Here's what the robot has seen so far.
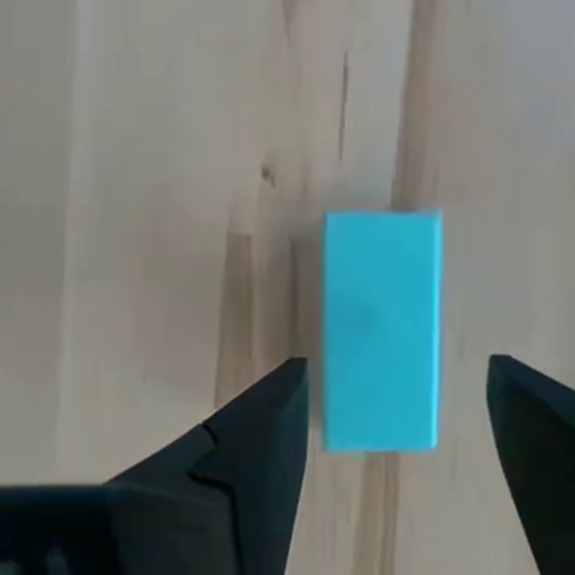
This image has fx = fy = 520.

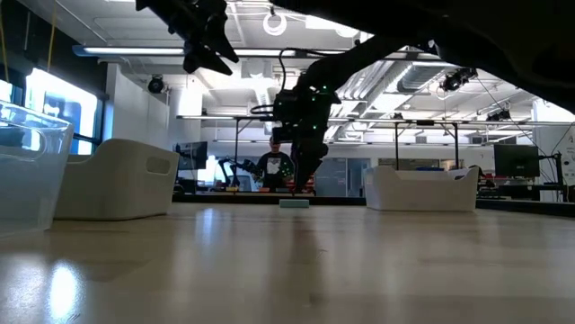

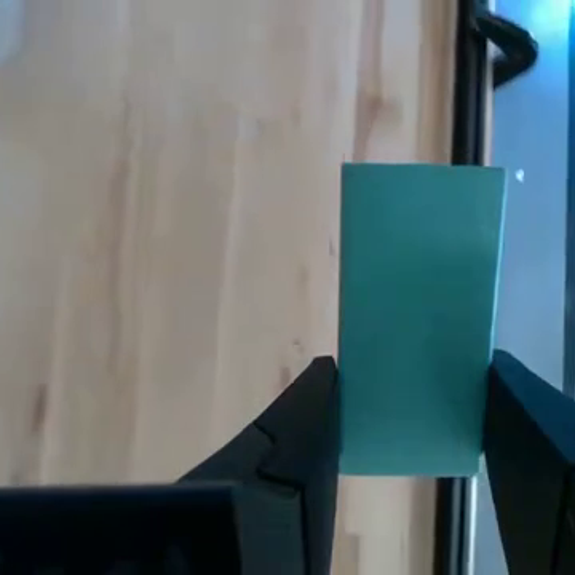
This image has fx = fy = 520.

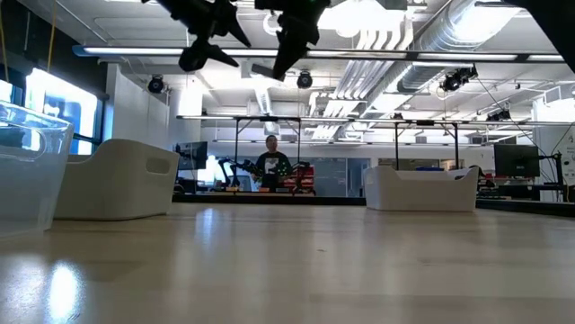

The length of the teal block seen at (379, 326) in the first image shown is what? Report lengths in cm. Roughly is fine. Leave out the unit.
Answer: 6
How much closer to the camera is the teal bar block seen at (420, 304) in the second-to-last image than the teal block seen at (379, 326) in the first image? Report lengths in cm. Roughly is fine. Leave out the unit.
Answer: 4
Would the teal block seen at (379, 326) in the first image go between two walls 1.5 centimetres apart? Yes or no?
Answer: no
